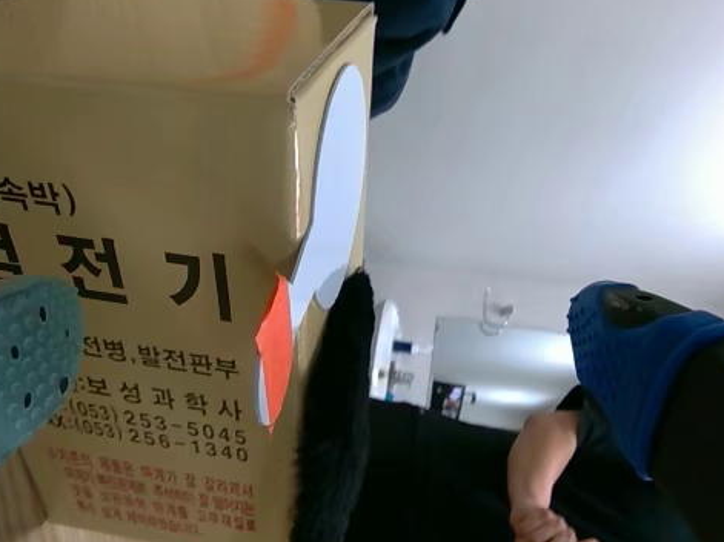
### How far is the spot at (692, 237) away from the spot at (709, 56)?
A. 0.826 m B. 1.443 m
A

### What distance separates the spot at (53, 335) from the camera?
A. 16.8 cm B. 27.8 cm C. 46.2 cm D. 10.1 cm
D

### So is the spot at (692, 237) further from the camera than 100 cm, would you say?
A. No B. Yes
B

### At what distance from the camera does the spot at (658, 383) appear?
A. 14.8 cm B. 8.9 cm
B

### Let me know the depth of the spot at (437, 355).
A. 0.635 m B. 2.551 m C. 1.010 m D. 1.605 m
B

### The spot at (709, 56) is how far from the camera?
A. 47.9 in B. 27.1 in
A

